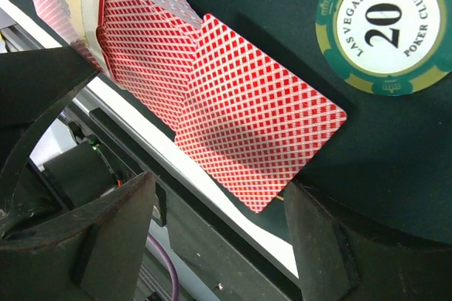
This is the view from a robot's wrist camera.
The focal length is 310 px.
Which way, and how far, should the hand shift sideways to be centered on the green chip at (395, 25)? Answer in a sentence.
To line the gripper up with the green chip at (395, 25), it needs to move 4.6 cm right.

